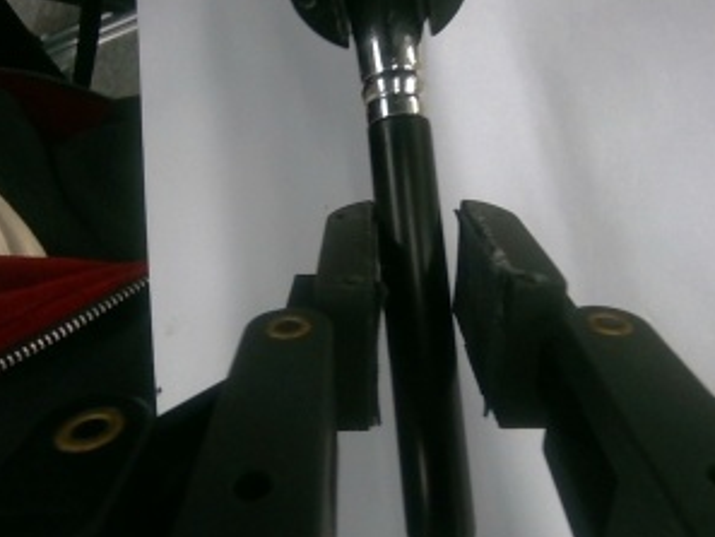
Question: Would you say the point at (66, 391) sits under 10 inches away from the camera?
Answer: yes

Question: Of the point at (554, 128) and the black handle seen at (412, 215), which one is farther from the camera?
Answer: the point at (554, 128)

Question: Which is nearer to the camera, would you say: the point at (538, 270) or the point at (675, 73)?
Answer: the point at (538, 270)

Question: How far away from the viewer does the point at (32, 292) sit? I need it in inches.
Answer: roughly 7 inches

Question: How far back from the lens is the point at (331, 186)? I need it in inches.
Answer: roughly 7 inches

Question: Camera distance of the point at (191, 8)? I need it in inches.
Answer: roughly 9 inches

